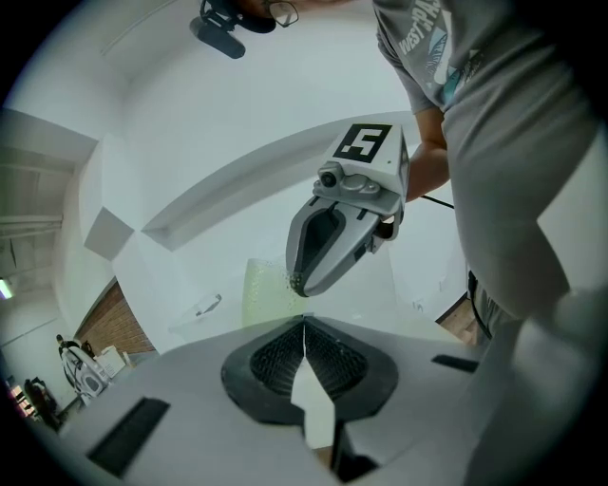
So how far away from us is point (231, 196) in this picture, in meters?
0.631 meters
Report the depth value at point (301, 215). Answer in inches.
6.7 inches
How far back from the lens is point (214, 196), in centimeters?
62.5 centimeters
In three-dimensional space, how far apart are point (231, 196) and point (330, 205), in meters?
0.639 meters
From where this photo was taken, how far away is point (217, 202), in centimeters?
63.0 centimeters
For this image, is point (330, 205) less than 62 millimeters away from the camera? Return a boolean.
False
